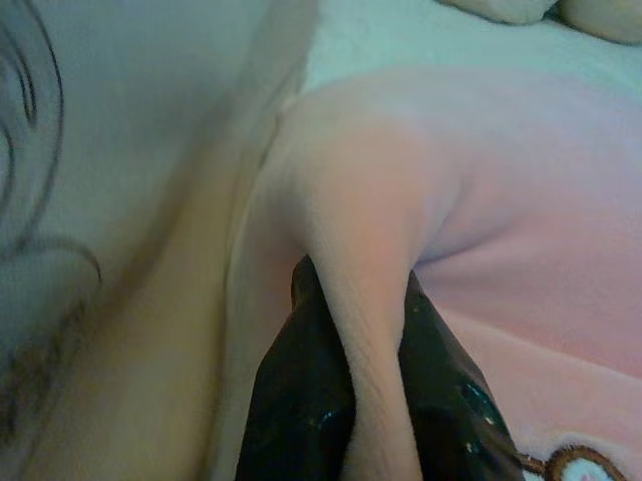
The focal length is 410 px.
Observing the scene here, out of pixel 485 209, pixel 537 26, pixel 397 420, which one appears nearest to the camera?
pixel 397 420

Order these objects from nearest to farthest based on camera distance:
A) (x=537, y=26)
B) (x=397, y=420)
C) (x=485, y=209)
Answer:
(x=397, y=420)
(x=485, y=209)
(x=537, y=26)

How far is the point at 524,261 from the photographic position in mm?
110

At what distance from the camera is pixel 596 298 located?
108mm

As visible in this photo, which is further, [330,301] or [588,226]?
[588,226]

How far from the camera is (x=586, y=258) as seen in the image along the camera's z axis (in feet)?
0.36

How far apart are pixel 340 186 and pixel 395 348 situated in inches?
1.16

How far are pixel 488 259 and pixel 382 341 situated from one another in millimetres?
60

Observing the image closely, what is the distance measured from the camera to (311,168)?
7.9cm

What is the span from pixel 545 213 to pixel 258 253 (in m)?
0.08

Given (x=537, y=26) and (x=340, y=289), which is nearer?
(x=340, y=289)

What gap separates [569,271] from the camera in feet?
0.36

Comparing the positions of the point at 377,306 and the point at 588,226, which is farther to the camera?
the point at 588,226

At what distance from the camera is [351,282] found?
0.06 metres

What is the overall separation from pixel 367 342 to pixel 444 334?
1.5 cm

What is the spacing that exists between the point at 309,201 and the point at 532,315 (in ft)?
0.24

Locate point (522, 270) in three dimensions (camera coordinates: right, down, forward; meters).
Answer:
(0.053, 0.007, 0.109)

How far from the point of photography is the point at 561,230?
0.367ft

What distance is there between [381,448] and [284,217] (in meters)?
0.04

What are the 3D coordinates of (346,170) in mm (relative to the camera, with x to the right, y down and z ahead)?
(4, -14, 80)

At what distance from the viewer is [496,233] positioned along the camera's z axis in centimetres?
10.7

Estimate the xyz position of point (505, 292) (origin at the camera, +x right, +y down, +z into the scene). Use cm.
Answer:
(4.8, 1.3, 10.8)

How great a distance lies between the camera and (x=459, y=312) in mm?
107
